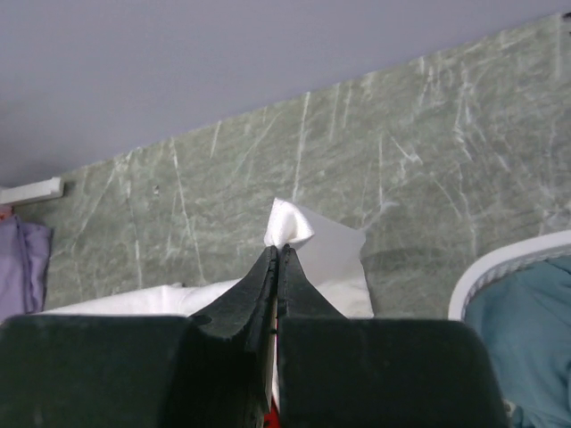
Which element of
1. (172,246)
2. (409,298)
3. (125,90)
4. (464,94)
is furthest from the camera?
(172,246)

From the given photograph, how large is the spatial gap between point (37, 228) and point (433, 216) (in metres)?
0.659

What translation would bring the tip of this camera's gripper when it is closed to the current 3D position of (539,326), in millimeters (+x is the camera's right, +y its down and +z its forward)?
(225, 84, 161)

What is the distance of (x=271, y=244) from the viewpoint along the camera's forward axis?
0.155 meters

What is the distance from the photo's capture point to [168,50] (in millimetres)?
420

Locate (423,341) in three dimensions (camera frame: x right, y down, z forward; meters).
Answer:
(0.012, 0.012, 0.032)

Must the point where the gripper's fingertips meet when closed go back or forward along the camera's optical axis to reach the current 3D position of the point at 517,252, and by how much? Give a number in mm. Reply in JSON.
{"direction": "forward", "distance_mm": 155}

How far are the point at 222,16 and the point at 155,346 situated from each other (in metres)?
0.423

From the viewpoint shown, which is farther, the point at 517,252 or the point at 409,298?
the point at 409,298

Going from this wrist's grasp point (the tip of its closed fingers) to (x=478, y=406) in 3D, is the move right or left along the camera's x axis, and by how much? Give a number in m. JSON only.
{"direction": "right", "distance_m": 0.021}

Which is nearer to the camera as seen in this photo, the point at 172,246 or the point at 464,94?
the point at 464,94

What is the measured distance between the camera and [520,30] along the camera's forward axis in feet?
1.434

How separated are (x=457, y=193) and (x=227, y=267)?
31.3cm

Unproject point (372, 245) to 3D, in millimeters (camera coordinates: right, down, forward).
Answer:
(98, 41, 434)

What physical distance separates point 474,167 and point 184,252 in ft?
1.344

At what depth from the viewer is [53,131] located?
545 mm

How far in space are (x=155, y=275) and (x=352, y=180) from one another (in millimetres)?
326

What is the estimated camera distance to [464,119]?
43.3 centimetres

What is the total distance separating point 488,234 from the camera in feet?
1.291

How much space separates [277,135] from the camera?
0.519 m

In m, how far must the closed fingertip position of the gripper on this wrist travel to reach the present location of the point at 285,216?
0.019

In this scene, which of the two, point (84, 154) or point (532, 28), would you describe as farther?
point (84, 154)

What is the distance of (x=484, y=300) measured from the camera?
1.128 ft

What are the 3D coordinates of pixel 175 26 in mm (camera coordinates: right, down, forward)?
(-131, -207, 388)

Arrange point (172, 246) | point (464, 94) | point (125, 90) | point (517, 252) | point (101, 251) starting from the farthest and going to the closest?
point (101, 251)
point (172, 246)
point (125, 90)
point (464, 94)
point (517, 252)

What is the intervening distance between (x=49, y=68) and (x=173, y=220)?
9.88 inches

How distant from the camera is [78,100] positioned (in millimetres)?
486
